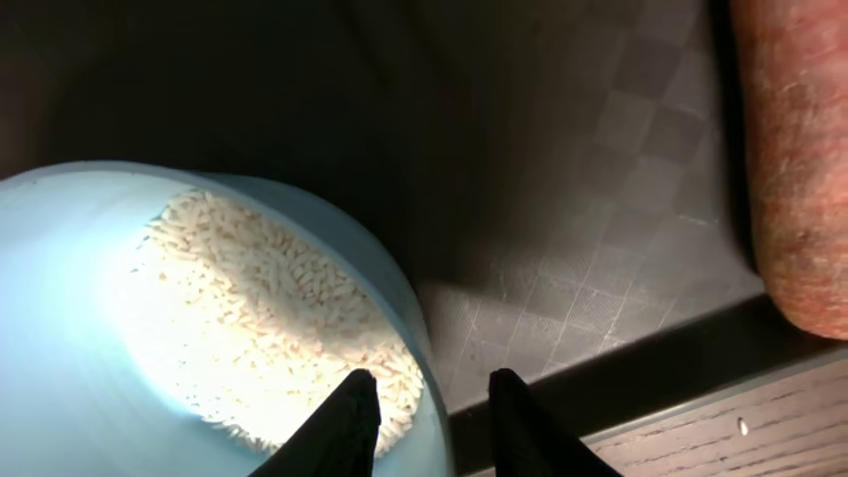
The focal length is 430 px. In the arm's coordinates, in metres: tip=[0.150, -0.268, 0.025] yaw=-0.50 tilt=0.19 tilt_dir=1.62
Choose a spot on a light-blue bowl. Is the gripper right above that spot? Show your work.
Light-blue bowl: pixel (93, 424)
Spot straight below the gripper: (435, 322)
Error right in the picture ≈ -0.088 m
Error up in the picture ≈ -0.022 m
Picture right, in the arm's axes = (cos(yaw), sin(yaw)) = (cos(-0.50), sin(-0.50)) = (0.878, -0.479)
Picture up, in the arm's axes = (-sin(yaw), cos(yaw)) = (0.479, 0.878)
Move = error right × picture right + error up × picture up = -0.088 × (0.878, -0.479) + (-0.022) × (0.479, 0.878) = (-0.088, 0.023) m
Target = tip + move = (0.150, -0.268) + (-0.088, 0.023) = (0.062, -0.245) m
Distance to move = √((-0.088)² + 0.023²) = 0.091 m
Lined up (within 0.02 m)? 0.091 ≥ 0.02, so no
